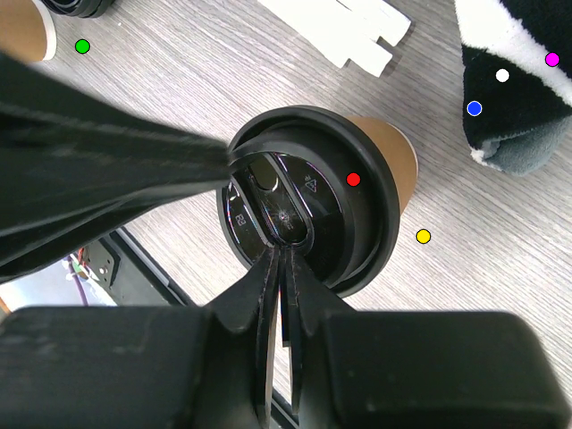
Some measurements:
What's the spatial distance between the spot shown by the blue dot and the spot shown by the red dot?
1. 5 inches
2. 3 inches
2
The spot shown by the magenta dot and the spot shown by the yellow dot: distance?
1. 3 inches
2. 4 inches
2
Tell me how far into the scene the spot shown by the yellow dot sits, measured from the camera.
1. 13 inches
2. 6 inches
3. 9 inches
3
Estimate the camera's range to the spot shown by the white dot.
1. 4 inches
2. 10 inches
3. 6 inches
3
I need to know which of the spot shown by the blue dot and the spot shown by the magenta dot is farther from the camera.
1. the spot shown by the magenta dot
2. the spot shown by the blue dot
2
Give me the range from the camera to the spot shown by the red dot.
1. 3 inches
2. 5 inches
2
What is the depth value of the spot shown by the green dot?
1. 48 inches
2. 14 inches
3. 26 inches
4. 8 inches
2
